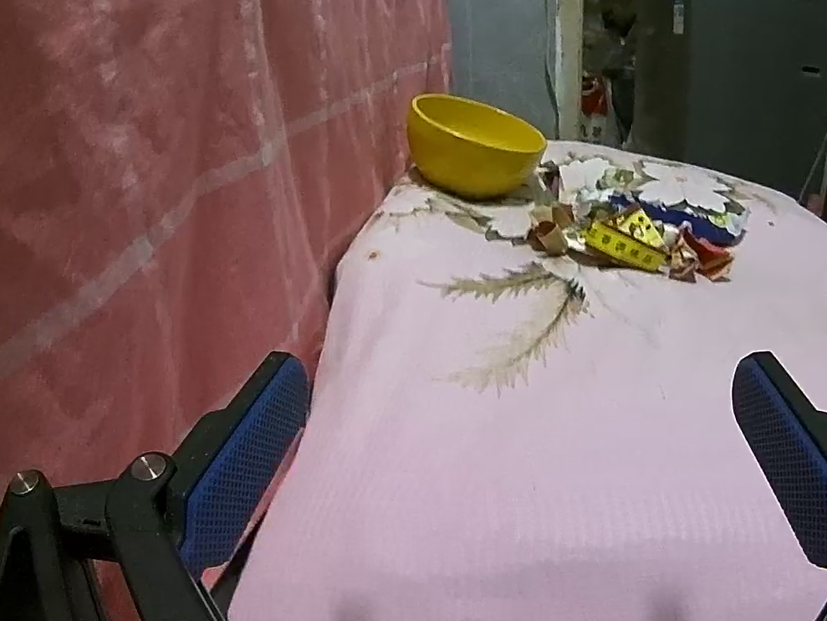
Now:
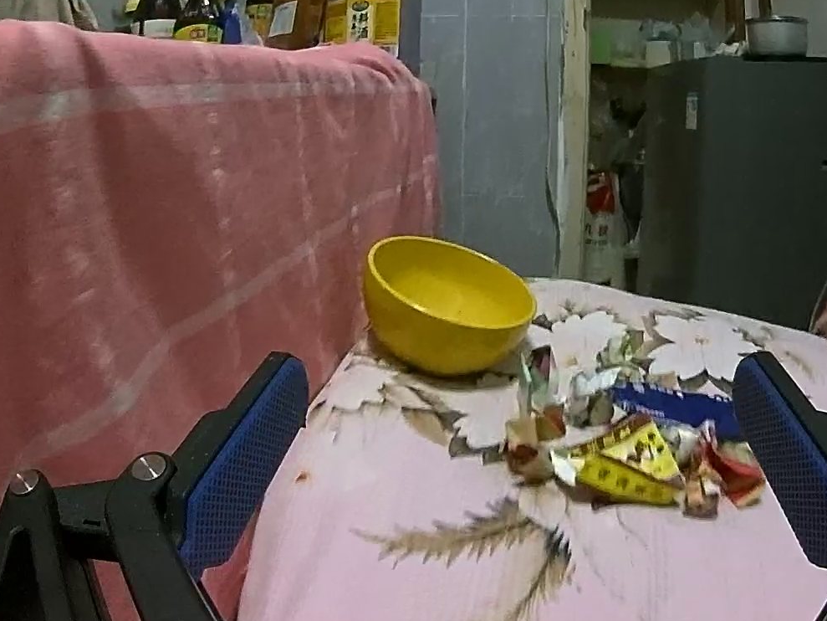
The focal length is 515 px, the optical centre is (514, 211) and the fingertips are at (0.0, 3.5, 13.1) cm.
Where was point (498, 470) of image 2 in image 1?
[524, 249]
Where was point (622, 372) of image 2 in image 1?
[617, 190]
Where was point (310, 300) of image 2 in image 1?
[369, 133]
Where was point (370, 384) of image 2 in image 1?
[417, 199]
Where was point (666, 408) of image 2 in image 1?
[652, 212]
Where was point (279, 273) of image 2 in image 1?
[352, 103]
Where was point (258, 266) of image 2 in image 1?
[341, 94]
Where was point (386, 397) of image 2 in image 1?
[432, 205]
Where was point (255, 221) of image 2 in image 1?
[338, 59]
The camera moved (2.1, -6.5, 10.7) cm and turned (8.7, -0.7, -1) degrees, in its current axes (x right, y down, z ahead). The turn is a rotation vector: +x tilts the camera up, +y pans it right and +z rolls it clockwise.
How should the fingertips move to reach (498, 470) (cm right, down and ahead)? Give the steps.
Match in image 1: (524, 249)
Lens distortion: too large to triangulate
Depth by eye ≈ 27.7 cm
Right of the camera ≈ -1.0 cm
Down from the camera ≈ 15.3 cm
Offset = (right, down, depth) − fingertips = (-1.0, 15.3, 27.7) − (0.0, 3.5, 13.1) = (-1.0, 11.8, 14.6) cm
If I closed now, would that point be between the fingertips? no
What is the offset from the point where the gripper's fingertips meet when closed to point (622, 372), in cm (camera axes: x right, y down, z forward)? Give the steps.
Match in image 1: (617, 190)
Lens distortion: too large to triangulate
Depth by eye ≈ 36.4 cm
Right of the camera ≈ 8.0 cm
Down from the camera ≈ 12.0 cm
Offset = (right, down, depth) − fingertips = (8.0, 12.0, 36.4) − (0.0, 3.5, 13.1) = (8.0, 8.5, 23.3) cm
If I closed now, would that point be between the fingertips? no
